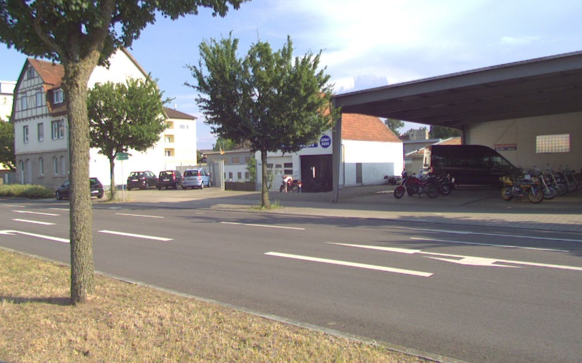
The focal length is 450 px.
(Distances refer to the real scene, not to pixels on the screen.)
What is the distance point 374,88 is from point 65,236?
13572 millimetres

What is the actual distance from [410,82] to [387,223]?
739cm

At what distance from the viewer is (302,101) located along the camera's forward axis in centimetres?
1958

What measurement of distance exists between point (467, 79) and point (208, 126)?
35.6ft

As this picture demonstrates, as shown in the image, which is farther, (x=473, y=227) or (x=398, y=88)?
(x=398, y=88)

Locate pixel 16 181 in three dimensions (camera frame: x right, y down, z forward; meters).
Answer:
(-26.08, 0.08, 40.59)

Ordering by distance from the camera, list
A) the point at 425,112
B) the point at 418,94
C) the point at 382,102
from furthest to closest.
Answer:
1. the point at 425,112
2. the point at 382,102
3. the point at 418,94

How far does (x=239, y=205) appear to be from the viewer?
21719mm

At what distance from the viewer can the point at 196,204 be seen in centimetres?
2295

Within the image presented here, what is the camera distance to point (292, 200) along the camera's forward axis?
23742 mm

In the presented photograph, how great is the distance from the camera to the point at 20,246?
9331mm

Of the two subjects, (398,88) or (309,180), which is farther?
(309,180)

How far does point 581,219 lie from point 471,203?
630cm

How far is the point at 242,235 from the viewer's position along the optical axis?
1138cm

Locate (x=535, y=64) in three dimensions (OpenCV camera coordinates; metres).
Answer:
(8.42, -3.95, 16.35)

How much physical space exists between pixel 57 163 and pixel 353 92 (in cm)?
2739

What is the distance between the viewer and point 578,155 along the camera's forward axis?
32512mm

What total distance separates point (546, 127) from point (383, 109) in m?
16.6

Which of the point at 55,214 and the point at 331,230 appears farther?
the point at 55,214

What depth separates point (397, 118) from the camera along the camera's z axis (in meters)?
26.6

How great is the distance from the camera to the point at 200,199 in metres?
26.2

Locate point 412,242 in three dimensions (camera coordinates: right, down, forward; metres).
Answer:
(2.58, 1.27, 9.98)

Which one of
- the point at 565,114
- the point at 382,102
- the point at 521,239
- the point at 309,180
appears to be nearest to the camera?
the point at 521,239
